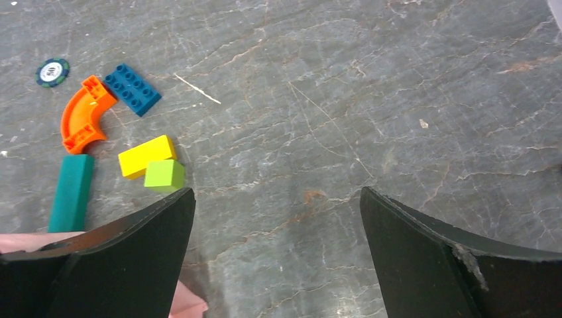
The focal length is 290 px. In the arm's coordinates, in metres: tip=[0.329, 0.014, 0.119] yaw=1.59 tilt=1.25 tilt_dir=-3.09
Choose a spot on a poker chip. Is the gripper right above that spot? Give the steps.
Poker chip: pixel (52, 73)
Where the gripper would land: (292, 223)
Gap right in the picture ~ -0.278 m
Gap up in the picture ~ 0.176 m
Picture right, in the arm's axes = (cos(yaw), sin(yaw)) = (cos(1.59), sin(1.59)) = (-0.019, 1.000)
Picture up, in the arm's axes = (-sin(yaw), cos(yaw)) = (-1.000, -0.019)
Move = gap right * picture right + gap up * picture up = -0.278 * (-0.019, 1.000) + 0.176 * (-1.000, -0.019) = (-0.171, -0.281) m
Goal = tip + move = (0.329, 0.014) + (-0.171, -0.281) = (0.158, -0.267) m
Length of the move = sqrt((-0.171)**2 + (-0.281)**2) = 0.329 m
Lined up (within 0.02 m)? 0.329 >= 0.02, so no
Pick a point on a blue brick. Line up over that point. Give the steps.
Blue brick: pixel (131, 89)
Where the gripper would land: (292, 223)
Gap right in the picture ~ -0.168 m
Gap up in the picture ~ 0.142 m
Picture right, in the arm's axes = (cos(yaw), sin(yaw)) = (cos(1.59), sin(1.59)) = (-0.019, 1.000)
Picture up, in the arm's axes = (-sin(yaw), cos(yaw)) = (-1.000, -0.019)
Move = gap right * picture right + gap up * picture up = -0.168 * (-0.019, 1.000) + 0.142 * (-1.000, -0.019) = (-0.139, -0.171) m
Goal = tip + move = (0.329, 0.014) + (-0.139, -0.171) = (0.190, -0.157) m
Length of the move = sqrt((-0.139)**2 + (-0.171)**2) = 0.220 m
Lined up already (within 0.02 m)? 0.220 >= 0.02, so no
